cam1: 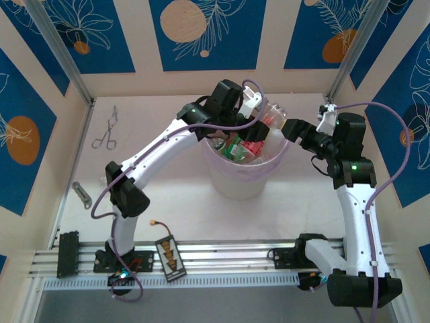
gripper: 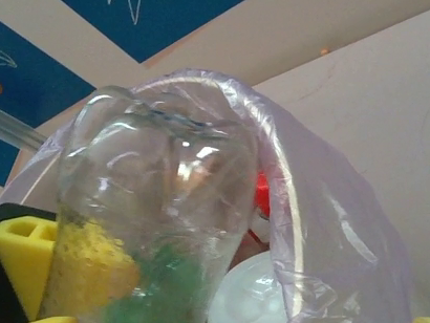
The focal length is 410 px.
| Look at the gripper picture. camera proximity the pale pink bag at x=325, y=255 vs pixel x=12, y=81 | pale pink bag at x=325, y=255 |
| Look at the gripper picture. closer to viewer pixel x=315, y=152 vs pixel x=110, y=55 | pixel x=315, y=152 |
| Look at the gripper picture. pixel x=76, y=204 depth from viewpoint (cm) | 14 |
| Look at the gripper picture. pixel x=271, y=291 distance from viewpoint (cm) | 15 |
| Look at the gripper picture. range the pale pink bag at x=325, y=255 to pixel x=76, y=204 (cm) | 8 |
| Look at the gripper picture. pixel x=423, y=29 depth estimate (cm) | 51 |
